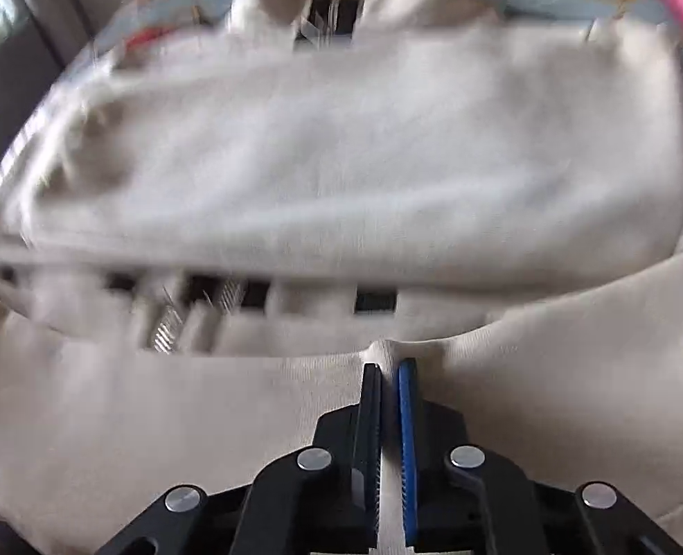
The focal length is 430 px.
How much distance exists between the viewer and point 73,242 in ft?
0.698

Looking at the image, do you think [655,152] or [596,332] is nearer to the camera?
[596,332]

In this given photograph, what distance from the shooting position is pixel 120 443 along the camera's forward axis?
0.149m

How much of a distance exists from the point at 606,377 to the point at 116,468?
0.188 meters

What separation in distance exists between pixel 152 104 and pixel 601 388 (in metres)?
0.308

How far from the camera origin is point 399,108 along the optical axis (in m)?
0.222

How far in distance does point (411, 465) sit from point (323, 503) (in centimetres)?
1.9

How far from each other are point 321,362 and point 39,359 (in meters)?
0.155

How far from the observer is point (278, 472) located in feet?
0.246

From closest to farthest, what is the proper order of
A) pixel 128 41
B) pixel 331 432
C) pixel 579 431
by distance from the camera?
pixel 331 432 < pixel 579 431 < pixel 128 41

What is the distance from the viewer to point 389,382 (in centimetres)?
12.3

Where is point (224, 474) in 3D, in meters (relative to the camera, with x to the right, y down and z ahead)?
(-0.042, 0.068, 0.136)

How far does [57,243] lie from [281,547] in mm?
234

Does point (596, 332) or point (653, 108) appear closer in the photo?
point (596, 332)

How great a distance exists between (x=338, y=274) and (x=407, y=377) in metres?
0.080

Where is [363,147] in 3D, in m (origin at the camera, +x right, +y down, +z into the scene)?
(0.010, -0.065, 0.211)

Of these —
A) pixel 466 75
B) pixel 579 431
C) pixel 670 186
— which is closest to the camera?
pixel 579 431

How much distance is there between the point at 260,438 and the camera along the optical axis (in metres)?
0.141

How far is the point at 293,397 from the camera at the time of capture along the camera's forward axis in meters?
0.146

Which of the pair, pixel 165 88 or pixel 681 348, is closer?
pixel 681 348

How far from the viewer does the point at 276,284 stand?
19.1cm

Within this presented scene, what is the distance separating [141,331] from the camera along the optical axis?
186 millimetres

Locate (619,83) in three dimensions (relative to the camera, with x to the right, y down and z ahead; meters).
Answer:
(0.166, -0.120, 0.203)
